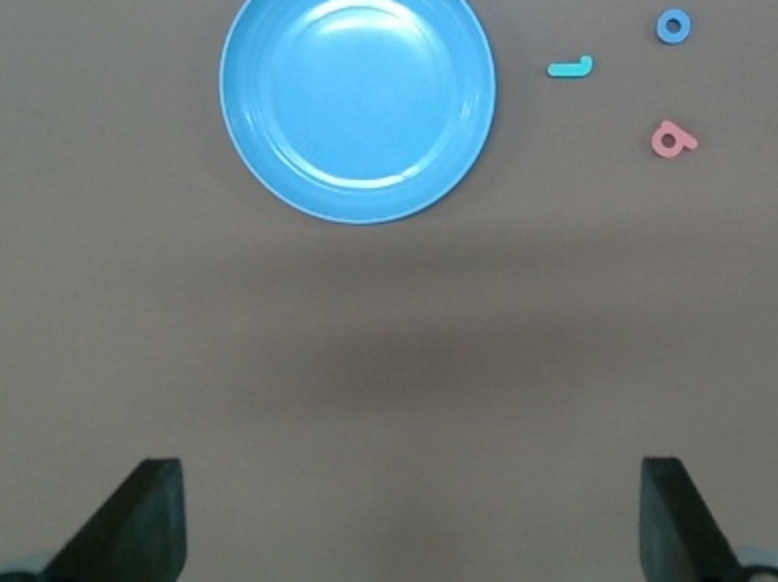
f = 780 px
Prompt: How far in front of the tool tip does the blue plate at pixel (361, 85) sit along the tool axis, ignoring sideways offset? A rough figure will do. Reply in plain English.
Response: Projected onto the approach axis, the distance from the fingertips to the blue plate at pixel (361, 85) comes to 42 centimetres.

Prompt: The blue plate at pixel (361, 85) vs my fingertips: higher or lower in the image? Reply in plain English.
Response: In the image, the blue plate at pixel (361, 85) appears higher than the fingertips.

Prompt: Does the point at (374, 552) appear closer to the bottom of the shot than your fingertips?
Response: Yes.

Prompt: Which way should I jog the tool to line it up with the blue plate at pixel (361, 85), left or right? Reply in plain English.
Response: From the hand's current position, the blue plate at pixel (361, 85) is to the left.

